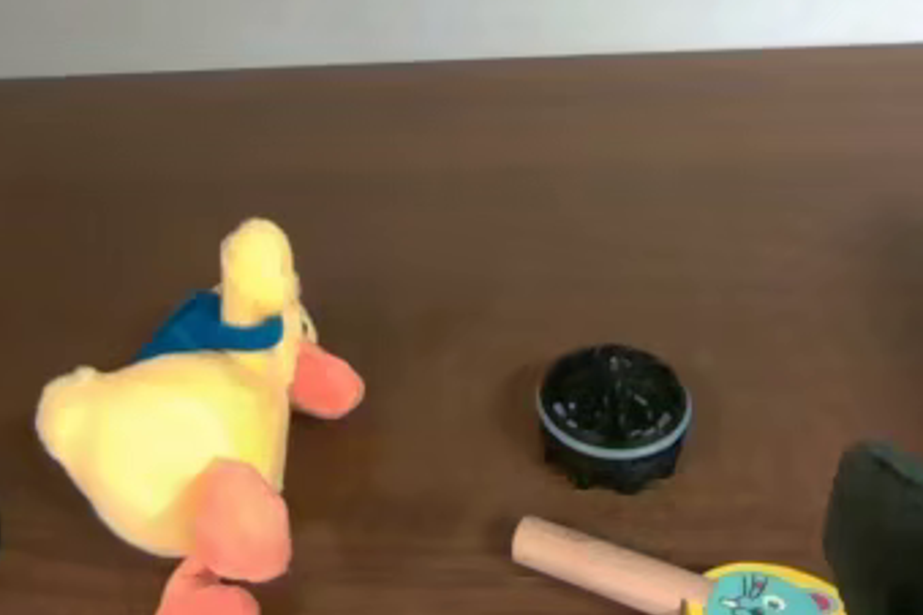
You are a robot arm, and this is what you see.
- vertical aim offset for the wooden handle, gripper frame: down: 14 centimeters
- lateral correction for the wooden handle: right
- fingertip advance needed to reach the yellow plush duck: 13 centimeters
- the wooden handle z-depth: 25 centimeters
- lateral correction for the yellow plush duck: left
